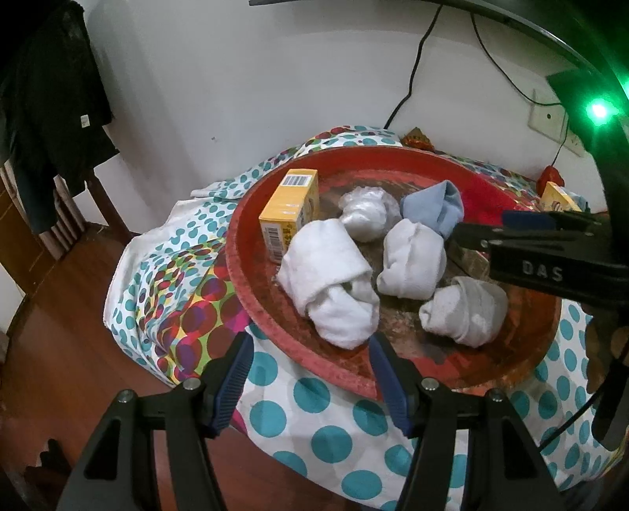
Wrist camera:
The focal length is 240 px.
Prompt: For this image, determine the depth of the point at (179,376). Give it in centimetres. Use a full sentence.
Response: The point at (179,376) appears at a camera distance of 29.0 cm.

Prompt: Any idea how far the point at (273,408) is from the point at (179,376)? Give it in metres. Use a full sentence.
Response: The estimated distance from the point at (179,376) to the point at (273,408) is 0.237 m.

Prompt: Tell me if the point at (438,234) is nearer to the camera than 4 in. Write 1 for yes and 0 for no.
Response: 0

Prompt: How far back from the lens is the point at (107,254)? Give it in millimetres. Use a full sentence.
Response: Measured from the camera, the point at (107,254) is 1226 mm away.

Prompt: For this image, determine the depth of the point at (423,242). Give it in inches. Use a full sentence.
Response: The distance from the camera to the point at (423,242) is 6.2 in.

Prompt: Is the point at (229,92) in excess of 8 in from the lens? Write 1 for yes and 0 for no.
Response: 1

